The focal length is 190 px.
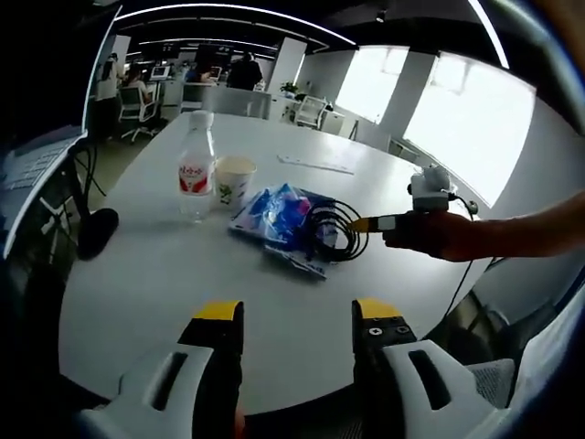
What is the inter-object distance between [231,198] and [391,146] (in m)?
2.641

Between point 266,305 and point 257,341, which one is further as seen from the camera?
point 266,305

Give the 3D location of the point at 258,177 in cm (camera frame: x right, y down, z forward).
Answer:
(-9.7, -9.8, 45.7)

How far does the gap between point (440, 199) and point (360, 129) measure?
1519 millimetres

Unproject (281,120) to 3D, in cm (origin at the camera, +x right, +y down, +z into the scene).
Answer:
(-30.2, -172.0, 308.5)

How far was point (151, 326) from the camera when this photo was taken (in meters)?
0.144

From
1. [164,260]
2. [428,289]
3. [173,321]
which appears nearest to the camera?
[173,321]

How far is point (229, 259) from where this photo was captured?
10.18 inches

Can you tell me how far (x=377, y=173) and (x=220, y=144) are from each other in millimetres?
669

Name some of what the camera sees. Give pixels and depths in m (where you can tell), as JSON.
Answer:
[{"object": "coiled black cable", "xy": [334, 230]}, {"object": "white round table", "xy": [164, 283], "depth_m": 0.192}, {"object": "paper cup", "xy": [234, 181], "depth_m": 0.296}, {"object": "clear water bottle", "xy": [196, 170]}]

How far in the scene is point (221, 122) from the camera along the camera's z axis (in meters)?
0.770

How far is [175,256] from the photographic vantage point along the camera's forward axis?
0.744 feet

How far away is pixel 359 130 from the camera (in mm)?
1511

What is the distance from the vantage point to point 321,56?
4561 mm

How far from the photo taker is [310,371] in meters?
0.167

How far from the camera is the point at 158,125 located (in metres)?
2.243

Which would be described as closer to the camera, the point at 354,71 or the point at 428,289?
the point at 428,289

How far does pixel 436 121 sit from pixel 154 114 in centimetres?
411.7
